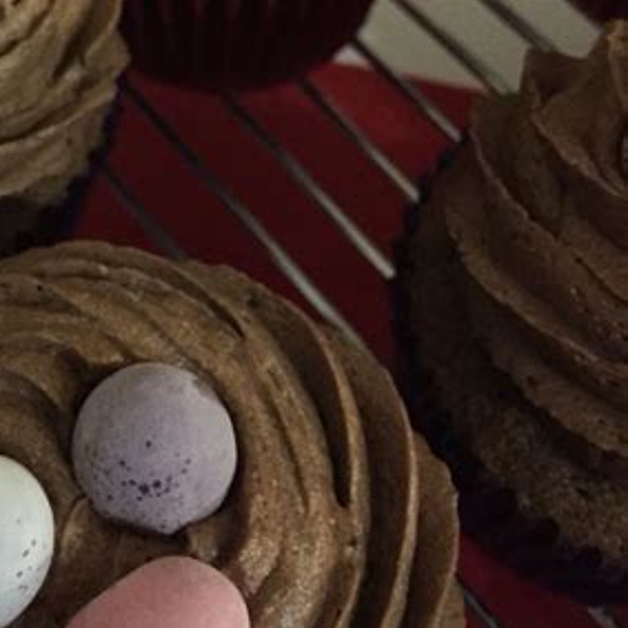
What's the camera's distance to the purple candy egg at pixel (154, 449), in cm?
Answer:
Somewhere near 24.6 cm.
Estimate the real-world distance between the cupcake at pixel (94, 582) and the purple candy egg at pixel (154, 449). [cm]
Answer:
About 1.5 cm apart.
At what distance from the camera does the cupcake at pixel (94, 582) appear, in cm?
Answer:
I'd say 24.8 cm.
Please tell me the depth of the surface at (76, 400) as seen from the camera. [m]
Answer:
0.259 m.
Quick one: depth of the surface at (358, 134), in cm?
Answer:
Around 35.8 cm.
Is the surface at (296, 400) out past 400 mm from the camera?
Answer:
No.
